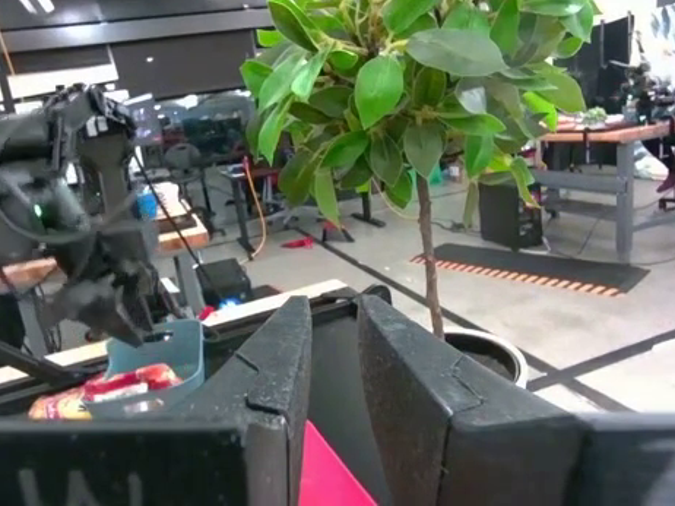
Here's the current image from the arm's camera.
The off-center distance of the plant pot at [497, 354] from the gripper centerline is 16cm to the right.
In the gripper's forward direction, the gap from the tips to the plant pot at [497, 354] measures 26cm.
